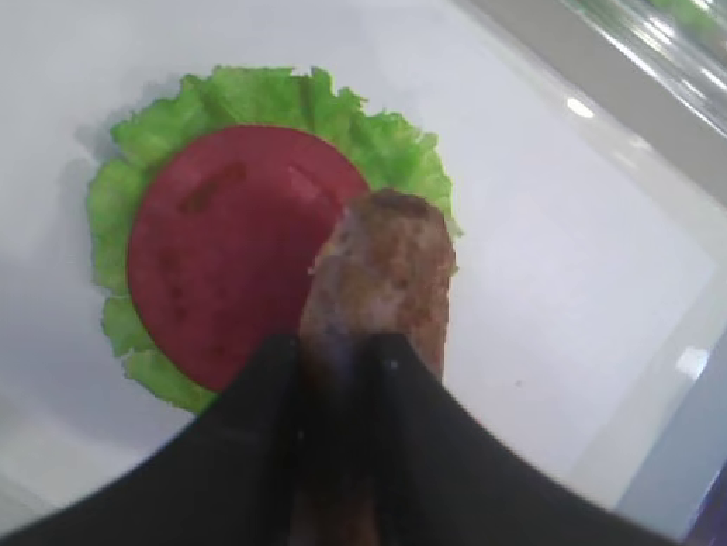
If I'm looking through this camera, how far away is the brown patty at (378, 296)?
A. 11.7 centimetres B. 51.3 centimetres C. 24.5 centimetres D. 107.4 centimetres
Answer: A.
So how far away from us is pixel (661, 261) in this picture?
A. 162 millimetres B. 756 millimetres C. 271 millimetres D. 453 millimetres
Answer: C.
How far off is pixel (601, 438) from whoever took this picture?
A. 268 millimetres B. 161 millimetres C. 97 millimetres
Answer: A.
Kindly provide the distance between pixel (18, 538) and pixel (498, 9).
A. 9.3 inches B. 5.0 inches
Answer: A.
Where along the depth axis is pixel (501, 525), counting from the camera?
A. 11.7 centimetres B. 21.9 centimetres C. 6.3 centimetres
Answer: C.
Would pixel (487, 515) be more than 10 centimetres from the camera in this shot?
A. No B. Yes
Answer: A.
